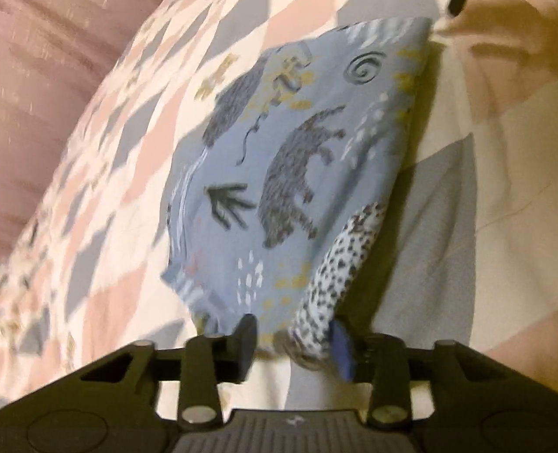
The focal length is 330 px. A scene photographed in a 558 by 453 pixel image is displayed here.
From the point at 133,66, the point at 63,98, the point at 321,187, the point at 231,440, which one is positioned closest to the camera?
the point at 231,440

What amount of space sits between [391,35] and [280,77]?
0.341 ft

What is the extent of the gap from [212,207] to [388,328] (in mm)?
159

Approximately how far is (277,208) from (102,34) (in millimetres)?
1891

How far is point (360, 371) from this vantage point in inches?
3.49

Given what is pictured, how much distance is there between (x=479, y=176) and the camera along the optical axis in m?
0.157

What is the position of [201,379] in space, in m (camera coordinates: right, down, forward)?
(-0.020, 0.039, 0.073)

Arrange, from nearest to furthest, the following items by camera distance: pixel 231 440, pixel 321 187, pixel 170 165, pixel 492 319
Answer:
pixel 231 440, pixel 492 319, pixel 321 187, pixel 170 165

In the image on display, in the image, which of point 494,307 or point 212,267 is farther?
point 212,267

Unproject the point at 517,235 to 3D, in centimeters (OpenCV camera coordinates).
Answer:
(12.4, 0.3, 13.4)

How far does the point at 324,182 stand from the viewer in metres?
0.188

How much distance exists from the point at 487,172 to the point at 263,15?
412mm

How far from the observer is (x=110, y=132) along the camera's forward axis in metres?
0.675

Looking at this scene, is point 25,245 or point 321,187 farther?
point 25,245

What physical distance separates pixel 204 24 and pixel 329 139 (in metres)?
0.570

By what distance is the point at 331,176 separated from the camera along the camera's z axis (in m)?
0.185

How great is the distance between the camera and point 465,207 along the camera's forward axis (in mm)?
156

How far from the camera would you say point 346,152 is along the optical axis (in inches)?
7.21

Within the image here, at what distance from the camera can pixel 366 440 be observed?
0.048 m

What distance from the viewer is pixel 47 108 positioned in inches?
53.51

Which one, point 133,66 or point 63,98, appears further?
point 63,98

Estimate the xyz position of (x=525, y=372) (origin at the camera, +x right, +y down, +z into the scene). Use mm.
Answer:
(115, 67, 105)

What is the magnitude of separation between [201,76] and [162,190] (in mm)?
188
